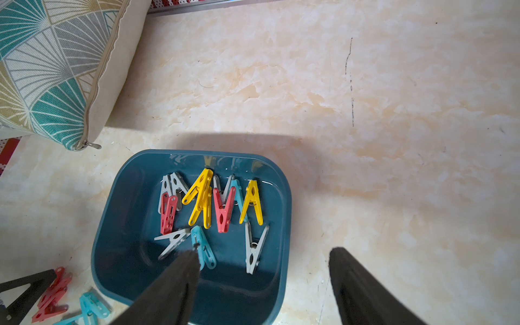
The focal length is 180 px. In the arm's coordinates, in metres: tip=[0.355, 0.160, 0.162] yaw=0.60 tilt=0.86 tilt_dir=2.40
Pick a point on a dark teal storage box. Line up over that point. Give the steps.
Dark teal storage box: at (237, 297)
Where the gripper would land: (291, 248)
Error right in the image ≈ -0.066 m
Error up in the image ≈ -0.050 m
Image right, in the arm's axes = (cos(yaw), sin(yaw)) = (cos(0.60), sin(0.60)) = (0.825, 0.565)
Image up, in the arm's axes = (-sin(yaw), cos(yaw)) = (-0.565, 0.825)
Move = error right × image right + error up × image up = -0.066 × (0.825, 0.565) + (-0.050) × (-0.565, 0.825) = (-0.026, -0.079) m
Goal = tip + move = (0.355, 0.160) + (-0.026, -0.079) = (0.329, 0.081) m
Length of the move = √((-0.026)² + (-0.079)²) = 0.083 m
Lined up before the move (within 0.02 m)? 0.083 ≥ 0.02, so no
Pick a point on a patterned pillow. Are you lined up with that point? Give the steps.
Patterned pillow: at (55, 34)
Where the gripper would land: (291, 248)
Error right in the image ≈ -0.308 m
Error up in the image ≈ 0.263 m
Image right, in the arm's axes = (cos(yaw), sin(yaw)) = (cos(0.60), sin(0.60)) = (0.825, 0.565)
Image up, in the arm's axes = (-sin(yaw), cos(yaw)) = (-0.565, 0.825)
Move = error right × image right + error up × image up = -0.308 × (0.825, 0.565) + 0.263 × (-0.565, 0.825) = (-0.403, 0.043) m
Goal = tip + move = (0.355, 0.160) + (-0.403, 0.043) = (-0.048, 0.203) m
Length of the move = √((-0.403)² + 0.043²) = 0.405 m
Lined up (within 0.02 m)? 0.405 ≥ 0.02, so no
